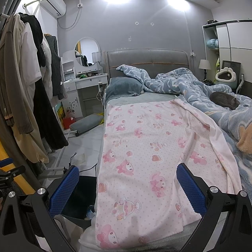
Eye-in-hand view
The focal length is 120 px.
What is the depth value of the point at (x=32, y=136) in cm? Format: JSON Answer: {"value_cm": 56.6}
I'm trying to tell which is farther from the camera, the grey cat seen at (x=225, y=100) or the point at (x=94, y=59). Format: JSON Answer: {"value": "point at (x=94, y=59)"}
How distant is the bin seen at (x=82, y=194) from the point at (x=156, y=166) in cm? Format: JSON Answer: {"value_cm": 47.8}
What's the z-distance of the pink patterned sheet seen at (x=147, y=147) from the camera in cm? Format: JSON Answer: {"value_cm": 41.3}
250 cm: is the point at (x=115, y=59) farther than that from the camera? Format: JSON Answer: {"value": false}
